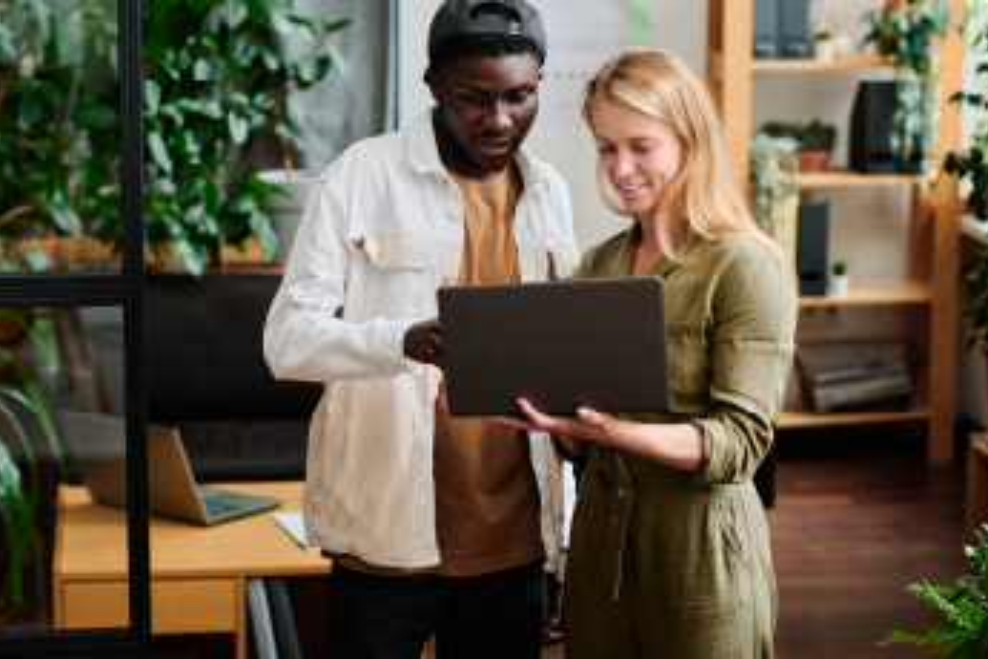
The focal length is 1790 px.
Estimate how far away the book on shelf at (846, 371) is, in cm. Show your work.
Opposite edges: (796, 379), (907, 365)
Real span ≈ 31.7 cm
Span in pixels = √((907 - 796)² + (379 - 365)²) = 112 px
Distance from the camera = focal length · real span / span in pixels = 1790 · 31.7 / 112 = 506.6 cm
